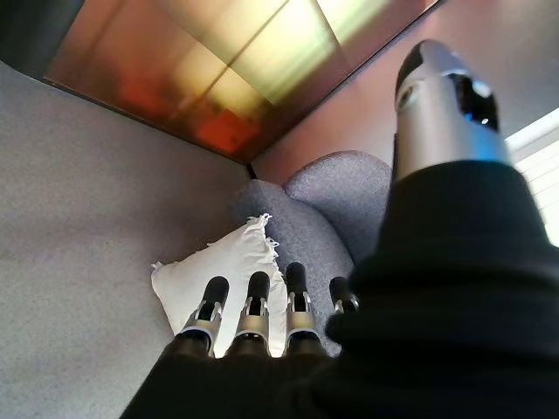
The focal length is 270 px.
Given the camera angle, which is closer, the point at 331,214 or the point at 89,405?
the point at 89,405

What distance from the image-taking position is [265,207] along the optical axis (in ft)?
2.88

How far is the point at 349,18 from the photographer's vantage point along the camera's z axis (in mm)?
1264

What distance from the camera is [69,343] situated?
2.050ft

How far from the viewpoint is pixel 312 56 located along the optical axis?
1.36 m

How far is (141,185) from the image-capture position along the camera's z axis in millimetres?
1042

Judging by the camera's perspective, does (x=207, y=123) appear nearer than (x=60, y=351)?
No

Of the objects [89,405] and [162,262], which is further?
[162,262]

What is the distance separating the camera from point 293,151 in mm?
1736

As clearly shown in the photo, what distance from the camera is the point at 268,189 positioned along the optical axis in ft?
3.10

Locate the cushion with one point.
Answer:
(223,271)

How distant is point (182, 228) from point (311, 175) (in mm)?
564

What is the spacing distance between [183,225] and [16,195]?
51.3 centimetres

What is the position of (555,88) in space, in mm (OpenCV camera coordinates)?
(1153, -518, 1101)

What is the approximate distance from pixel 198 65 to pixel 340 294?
4.216 feet

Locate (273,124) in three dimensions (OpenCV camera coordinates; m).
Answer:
(-0.024, -0.551, 1.664)

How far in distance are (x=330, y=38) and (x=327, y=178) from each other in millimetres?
743

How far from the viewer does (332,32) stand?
129.1cm
